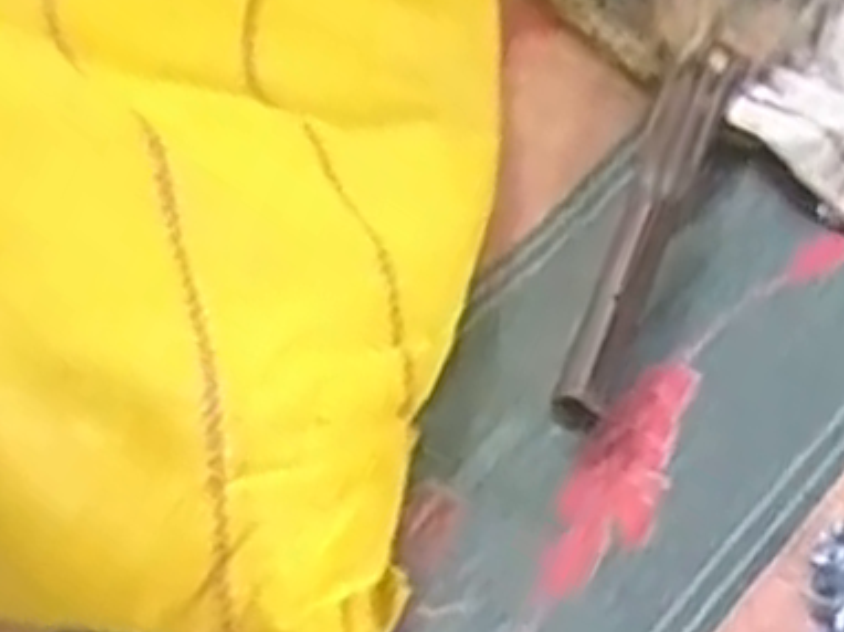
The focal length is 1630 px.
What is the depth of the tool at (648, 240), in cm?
54.3
